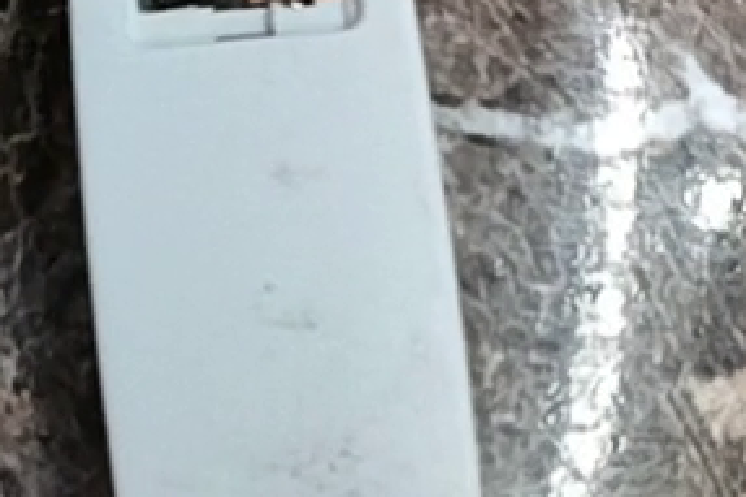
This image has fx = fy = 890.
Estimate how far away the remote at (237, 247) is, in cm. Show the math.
Actual span ≈ 3.5 cm
Edge pixels: (89, 264), (448, 223)
Span in the image = √((448 - 89)² + (264 - 223)²) = 361 px
Distance from the camera = focal length · actual span / span in the image = 890 · 3.5 / 361 = 8.6 cm
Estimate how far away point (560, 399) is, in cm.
10.6
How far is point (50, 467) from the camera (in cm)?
10.0
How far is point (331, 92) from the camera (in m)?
0.09
